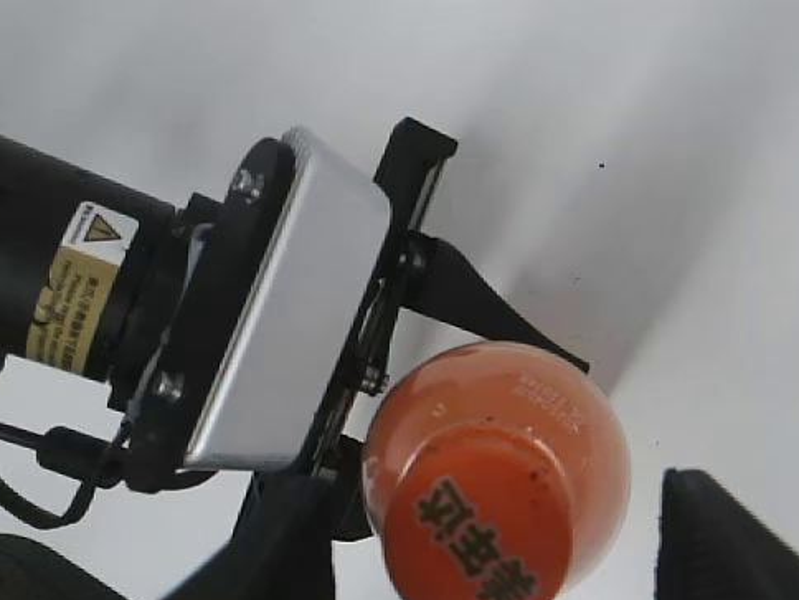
The distance from the camera to the orange cap is 4.9 inches.
A straight line from the orange cap at <477, 521> to the label at <99, 235> would be 5.9 inches long.
The longest side of the label at <99, 235> is approximately 1.8 inches.
The photo places the label at <99, 235> at a depth of 8.5 inches.
